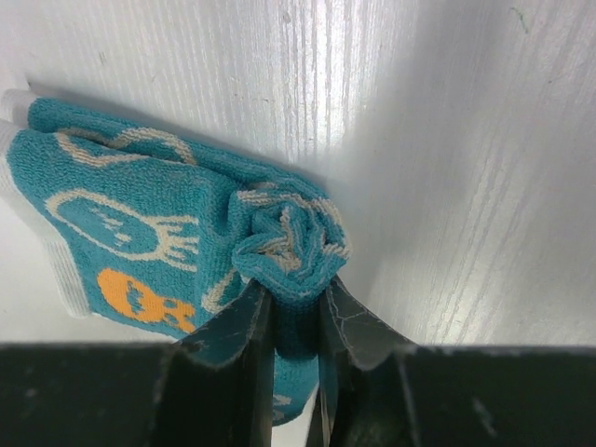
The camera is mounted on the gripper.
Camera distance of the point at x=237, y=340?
0.079 m
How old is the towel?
Can't tell from the photo.
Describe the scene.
A dark gripper is pinching a teal towel with white and orange printed designs. The towel is bunched up at the gripper and lies on a plain, pale surface. The rest of the surface is mostly empty.
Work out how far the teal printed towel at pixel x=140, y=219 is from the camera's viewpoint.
0.156 m
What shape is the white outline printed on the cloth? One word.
Oval
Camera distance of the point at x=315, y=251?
0.130 m
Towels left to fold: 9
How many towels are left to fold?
9 towels
